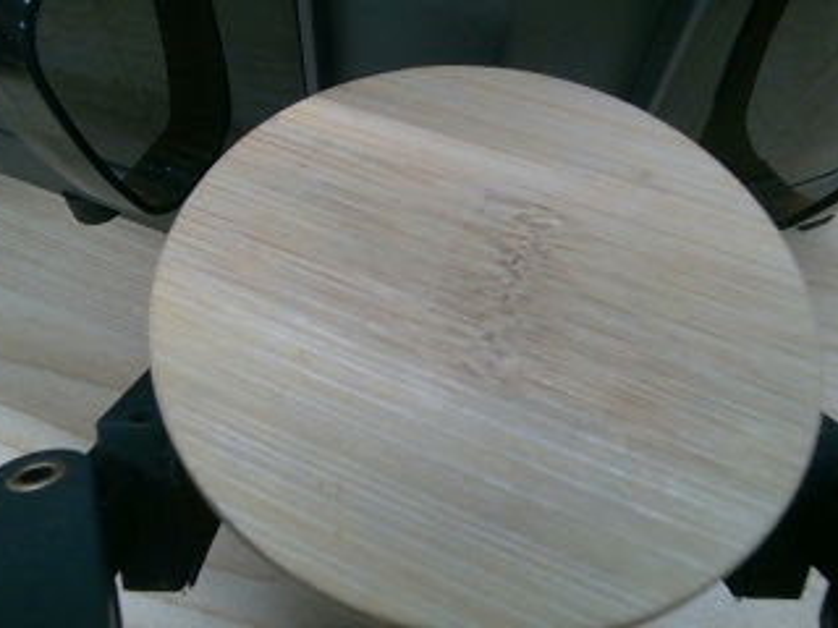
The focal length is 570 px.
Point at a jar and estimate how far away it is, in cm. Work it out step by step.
Location: (483, 344)
Endpoints: (150, 348), (818, 348)
Size in the image = 818 − 150 = 668 px
Physical size ≈ 7.7 cm
Distance = focal length × physical size ÷ size in the image = 570 × 7.7 ÷ 668 = 6.6 cm
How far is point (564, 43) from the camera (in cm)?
7.8
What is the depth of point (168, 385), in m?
0.064
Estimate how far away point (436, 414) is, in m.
0.062
